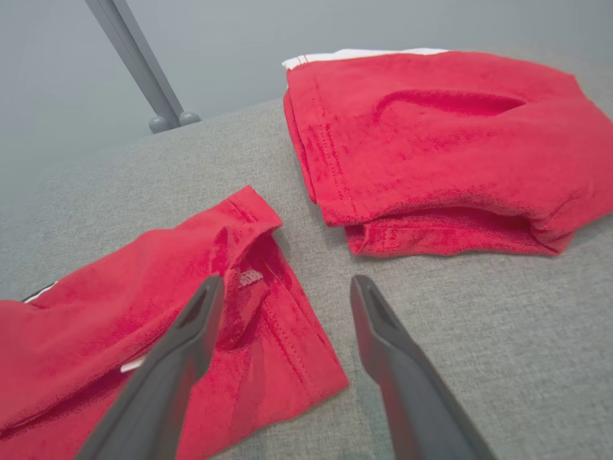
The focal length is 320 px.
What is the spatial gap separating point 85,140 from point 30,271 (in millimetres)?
535

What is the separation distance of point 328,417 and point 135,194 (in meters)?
0.219

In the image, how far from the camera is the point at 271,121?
289 mm

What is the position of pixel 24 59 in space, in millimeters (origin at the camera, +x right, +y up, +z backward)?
(-475, 290, -500)

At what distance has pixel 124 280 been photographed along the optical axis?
0.171m

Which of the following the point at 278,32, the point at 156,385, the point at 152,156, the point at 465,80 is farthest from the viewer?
the point at 278,32

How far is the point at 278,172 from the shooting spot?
0.231 metres

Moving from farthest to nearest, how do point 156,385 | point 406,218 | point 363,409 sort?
1. point 406,218
2. point 363,409
3. point 156,385

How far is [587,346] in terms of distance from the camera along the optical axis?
134 millimetres

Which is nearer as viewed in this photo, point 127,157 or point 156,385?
point 156,385

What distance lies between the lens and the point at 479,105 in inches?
7.43

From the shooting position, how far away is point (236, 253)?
0.157 meters

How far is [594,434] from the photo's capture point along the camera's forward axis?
11.5cm

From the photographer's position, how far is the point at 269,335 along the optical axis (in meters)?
0.149

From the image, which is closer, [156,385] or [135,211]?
[156,385]

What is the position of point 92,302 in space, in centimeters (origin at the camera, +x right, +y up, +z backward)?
(-12.3, -4.1, -16.8)

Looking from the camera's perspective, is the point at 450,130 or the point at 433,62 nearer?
the point at 450,130

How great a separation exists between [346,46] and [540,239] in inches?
19.55

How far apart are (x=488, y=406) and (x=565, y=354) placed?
4.1 centimetres

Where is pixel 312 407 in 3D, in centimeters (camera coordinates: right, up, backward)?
(0.3, -7.6, -12.9)

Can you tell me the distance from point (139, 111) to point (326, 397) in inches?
25.69

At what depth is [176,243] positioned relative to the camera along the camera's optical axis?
0.166 m

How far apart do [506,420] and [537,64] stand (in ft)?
0.669
